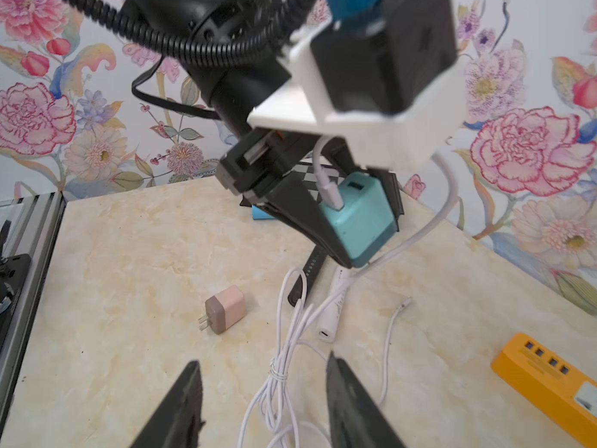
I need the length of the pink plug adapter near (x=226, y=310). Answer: 2.8in
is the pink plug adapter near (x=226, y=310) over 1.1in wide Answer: yes
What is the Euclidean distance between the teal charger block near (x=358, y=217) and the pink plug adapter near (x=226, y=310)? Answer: 9.5in
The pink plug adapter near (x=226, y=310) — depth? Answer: 14.0in
